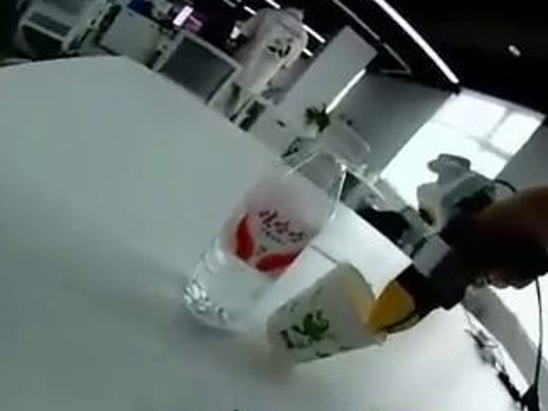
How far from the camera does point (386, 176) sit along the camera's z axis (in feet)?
14.573

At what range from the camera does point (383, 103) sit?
213.25 inches

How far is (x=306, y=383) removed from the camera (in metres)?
0.276

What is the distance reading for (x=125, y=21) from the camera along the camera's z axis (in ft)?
13.240

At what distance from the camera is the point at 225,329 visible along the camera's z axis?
0.268 meters

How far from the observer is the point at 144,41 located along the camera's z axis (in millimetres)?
4215

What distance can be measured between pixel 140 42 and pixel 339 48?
2969mm

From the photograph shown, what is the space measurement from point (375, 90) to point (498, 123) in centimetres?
280.7

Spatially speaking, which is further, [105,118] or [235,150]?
[235,150]

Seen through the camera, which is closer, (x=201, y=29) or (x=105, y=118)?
(x=105, y=118)

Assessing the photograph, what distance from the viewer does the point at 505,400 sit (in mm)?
740

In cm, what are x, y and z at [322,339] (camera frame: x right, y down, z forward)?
(4.0, 10.6, 26.9)

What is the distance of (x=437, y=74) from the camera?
4674 millimetres

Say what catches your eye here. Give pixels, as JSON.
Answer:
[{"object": "cable", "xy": [537, 373]}, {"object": "clear water bottle", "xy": [262, 238]}]

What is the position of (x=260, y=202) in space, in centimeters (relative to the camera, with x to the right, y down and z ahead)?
(-0.9, -0.2, 23.4)

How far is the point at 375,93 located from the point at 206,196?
5.959 m

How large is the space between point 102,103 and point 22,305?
43.8cm

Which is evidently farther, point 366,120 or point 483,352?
point 366,120
